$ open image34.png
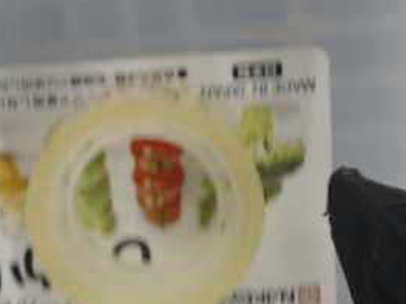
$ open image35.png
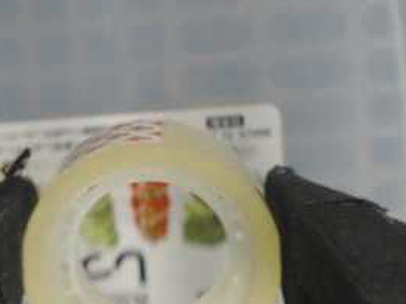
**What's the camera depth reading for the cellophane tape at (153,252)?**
24.0cm

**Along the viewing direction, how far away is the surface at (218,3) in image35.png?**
23.2cm

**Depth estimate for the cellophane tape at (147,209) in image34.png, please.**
18.4cm

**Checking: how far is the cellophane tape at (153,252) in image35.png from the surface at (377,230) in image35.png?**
12.0cm

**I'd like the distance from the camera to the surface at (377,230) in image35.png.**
12.5cm

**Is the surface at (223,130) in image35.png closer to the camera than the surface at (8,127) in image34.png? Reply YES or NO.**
NO

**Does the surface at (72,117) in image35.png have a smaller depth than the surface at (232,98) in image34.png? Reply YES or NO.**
NO

